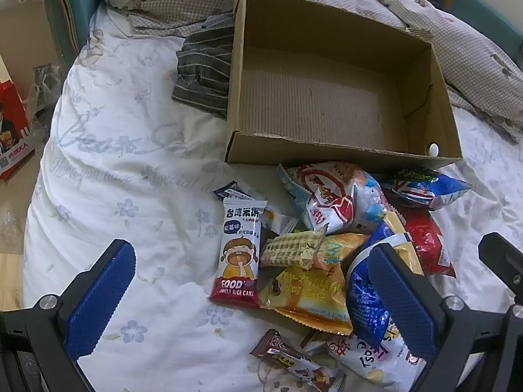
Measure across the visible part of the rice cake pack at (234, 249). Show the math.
Physical size ≈ 3.5 cm
Endpoints: (220, 248), (259, 253)
Apparent size = √((259 − 220)² + (253 − 248)²) = 39 px
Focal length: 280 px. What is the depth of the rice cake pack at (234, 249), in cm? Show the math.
Distance from the camera = focal length × physical size / apparent size = 280 × 3.5 / 39 = 25.1 cm
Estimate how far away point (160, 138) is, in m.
0.323
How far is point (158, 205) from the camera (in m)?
0.267
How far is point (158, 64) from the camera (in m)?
0.409
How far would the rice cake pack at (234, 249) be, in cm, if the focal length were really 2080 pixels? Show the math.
Distance from the camera = focal length × physical size / apparent size = 2080 × 3.5 / 39 = 186.7 cm
